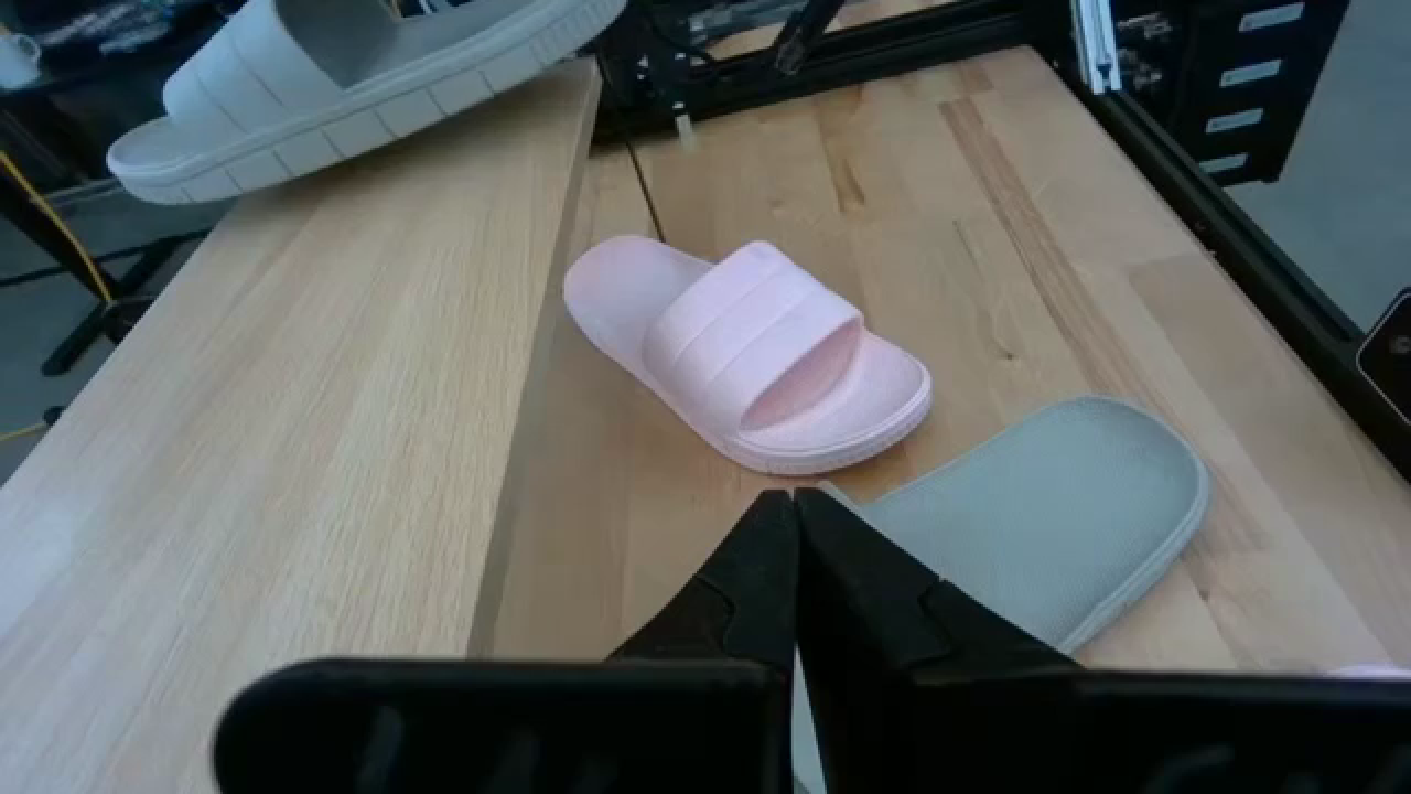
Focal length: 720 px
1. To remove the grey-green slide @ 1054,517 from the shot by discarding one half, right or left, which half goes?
Right
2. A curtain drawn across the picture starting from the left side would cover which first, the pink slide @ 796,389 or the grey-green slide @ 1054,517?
The pink slide
